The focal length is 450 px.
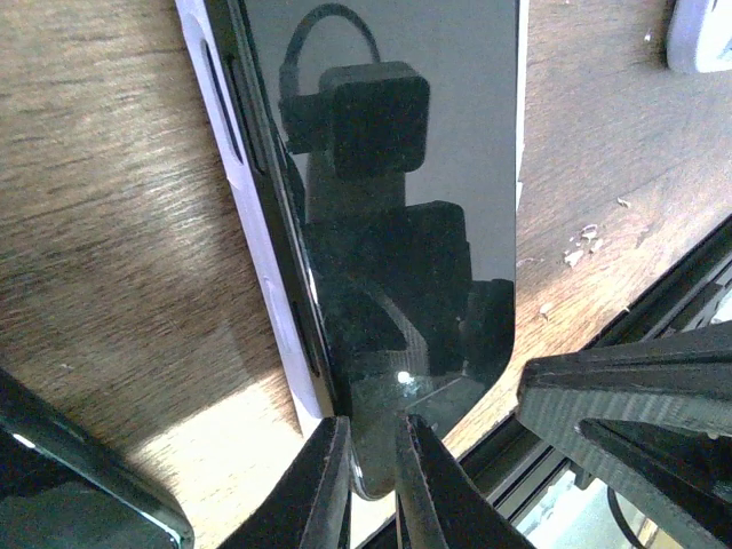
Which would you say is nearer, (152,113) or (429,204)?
(152,113)

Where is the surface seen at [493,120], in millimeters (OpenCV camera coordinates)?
(28, -36, 101)

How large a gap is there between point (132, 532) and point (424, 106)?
99mm

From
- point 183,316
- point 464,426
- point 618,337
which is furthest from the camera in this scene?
point 618,337

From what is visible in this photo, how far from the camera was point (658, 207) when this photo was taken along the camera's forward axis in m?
0.235

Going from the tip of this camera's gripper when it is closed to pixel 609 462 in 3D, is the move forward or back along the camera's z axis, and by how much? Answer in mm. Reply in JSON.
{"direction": "forward", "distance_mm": 19}

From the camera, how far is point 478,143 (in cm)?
10.0

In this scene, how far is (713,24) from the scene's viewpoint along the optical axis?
0.188m

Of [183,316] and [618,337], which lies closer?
[183,316]

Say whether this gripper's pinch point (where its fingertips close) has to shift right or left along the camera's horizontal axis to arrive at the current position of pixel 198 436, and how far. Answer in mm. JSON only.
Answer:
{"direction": "left", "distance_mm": 40}

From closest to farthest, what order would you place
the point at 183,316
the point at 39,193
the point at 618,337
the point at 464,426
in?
the point at 39,193, the point at 183,316, the point at 464,426, the point at 618,337

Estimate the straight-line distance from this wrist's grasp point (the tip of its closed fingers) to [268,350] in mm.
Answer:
32

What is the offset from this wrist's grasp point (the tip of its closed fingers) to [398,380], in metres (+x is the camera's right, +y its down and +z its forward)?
(0.006, -0.012, 0.007)

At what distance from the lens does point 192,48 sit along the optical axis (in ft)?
0.233

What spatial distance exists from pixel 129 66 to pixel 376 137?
41mm

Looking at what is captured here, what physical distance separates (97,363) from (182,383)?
1.8 centimetres

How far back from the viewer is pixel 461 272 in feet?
0.353

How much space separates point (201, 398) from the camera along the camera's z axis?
0.323 ft

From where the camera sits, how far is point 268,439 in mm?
115

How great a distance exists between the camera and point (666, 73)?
0.186m

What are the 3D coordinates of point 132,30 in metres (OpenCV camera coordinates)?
(-0.036, -0.038, 0.068)

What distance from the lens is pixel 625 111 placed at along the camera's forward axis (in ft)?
0.573

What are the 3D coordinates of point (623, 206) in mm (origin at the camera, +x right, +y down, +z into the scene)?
(117, -33, 205)

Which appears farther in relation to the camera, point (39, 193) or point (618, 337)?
point (618, 337)

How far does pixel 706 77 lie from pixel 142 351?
0.266 m

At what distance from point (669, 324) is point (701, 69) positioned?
0.629 feet

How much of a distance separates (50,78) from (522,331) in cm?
17.0
